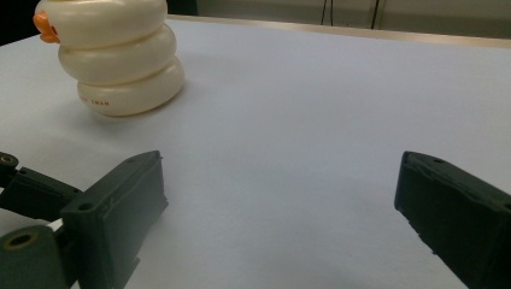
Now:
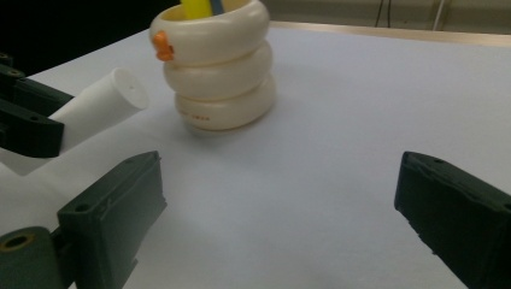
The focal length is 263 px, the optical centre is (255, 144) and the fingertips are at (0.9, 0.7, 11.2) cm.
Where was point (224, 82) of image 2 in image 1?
[121, 65]
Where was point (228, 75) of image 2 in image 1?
[126, 58]
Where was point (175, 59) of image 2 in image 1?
[61, 41]
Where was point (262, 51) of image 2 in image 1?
[162, 34]
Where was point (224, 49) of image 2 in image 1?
[116, 31]
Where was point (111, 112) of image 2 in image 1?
out of view
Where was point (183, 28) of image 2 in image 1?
[70, 8]
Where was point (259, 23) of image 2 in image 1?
[156, 7]
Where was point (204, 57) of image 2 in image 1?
[95, 38]
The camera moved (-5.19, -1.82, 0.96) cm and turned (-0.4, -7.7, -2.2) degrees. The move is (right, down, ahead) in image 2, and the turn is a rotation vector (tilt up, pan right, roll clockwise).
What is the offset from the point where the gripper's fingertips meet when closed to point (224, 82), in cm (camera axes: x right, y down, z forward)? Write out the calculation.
Match in image 1: (121, 65)
Lens distortion: small
Corrected for the turn = (121, 65) rotated by (0.4, 7.7, 2.2) degrees = (166, 63)
Parallax in x = 166 − 224 = -58 px
Pixels from centre = 166 − 255 = -89 px
Depth = (focal length × move right − pixels from centre × move ahead) / parallax = (263 × (-5.19) − (-89) × 0.96) / (-58) = (-1364.97 − (-85.44)) / (-58) = -1279.53 / (-58) = 22.1 cm
Right of the camera = (x − centre x) × depth / focal length = (224 − 255) × 22.1 / 263 = -2.6 cm
Down from the camera = (y − centre y) × depth / focal length = (82 − 144) × 22.1 / 263 = -5.2 cm
From the fingertips = (right, down, depth) − fingertips = (-2.6, -5.2, 22.1) − (0.9, 0.7, 11.2) = (-3.5, -5.9, 10.9) cm
If I closed now, would that point be between the fingertips? no
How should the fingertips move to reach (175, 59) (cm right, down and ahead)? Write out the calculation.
Match in image 1: (61, 41)
Lens distortion: small
Corrected for the turn = (61, 41) rotated by (0.4, 7.7, 2.2) degrees = (114, 41)
Parallax in x = 114 − 175 = -61 px
Pixels from centre = 114 − 255 = -141 px
Depth = (focal length × move right − pixels from centre × move ahead) / parallax = (263 × (-5.19) − (-141) × 0.96) / (-61) = (-1364.97 − (-135.36)) / (-61) = -1229.61 / (-61) = 20.2 cm
Right of the camera = (x − centre x) × depth / focal length = (175 − 255) × 20.2 / 263 = -6.1 cm
Down from the camera = (y − centre y) × depth / focal length = (59 − 144) × 20.2 / 263 = -6.5 cm
From the fingertips = (right, down, depth) − fingertips = (-6.1, -6.5, 20.2) − (0.9, 0.7, 11.2) = (-7.0, -7.2, 9.0) cm
If I closed now, would that point be between the fingertips? no
